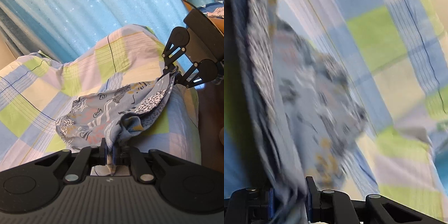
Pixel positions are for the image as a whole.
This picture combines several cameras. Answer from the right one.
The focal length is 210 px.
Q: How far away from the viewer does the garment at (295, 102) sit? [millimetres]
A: 207 millimetres
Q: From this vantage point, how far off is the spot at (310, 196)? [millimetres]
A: 105 millimetres
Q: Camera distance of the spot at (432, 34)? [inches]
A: 24.7 inches
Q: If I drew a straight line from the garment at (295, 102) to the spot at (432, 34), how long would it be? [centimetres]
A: 62.0 centimetres
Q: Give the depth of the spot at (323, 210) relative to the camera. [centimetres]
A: 9.0 centimetres
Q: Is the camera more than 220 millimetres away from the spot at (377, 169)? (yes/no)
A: yes
